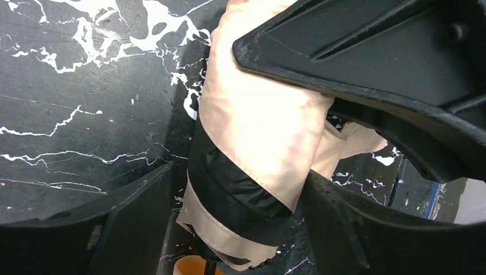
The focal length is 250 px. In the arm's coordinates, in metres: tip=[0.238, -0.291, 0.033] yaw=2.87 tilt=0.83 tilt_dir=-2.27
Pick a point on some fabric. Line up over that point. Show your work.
Fabric: at (265, 137)
Spot straight below the gripper: (234, 169)
Gap right in the picture ≈ -0.001 m
Gap up in the picture ≈ 0.023 m
Picture right, in the arm's axes = (cos(yaw), sin(yaw)) = (cos(2.87), sin(2.87)) = (-0.963, 0.268)
Picture up, in the arm's axes = (-sin(yaw), cos(yaw)) = (-0.268, -0.963)
Move = gap right × picture right + gap up × picture up = -0.001 × (-0.963, 0.268) + 0.023 × (-0.268, -0.963) = (-0.005, -0.022) m
Target = tip + move = (0.238, -0.291) + (-0.005, -0.022) = (0.233, -0.313) m
Distance to move = √((-0.005)² + (-0.022)²) = 0.023 m
Lined up to begin with (within 0.02 m)? 0.023 ≥ 0.02, so no
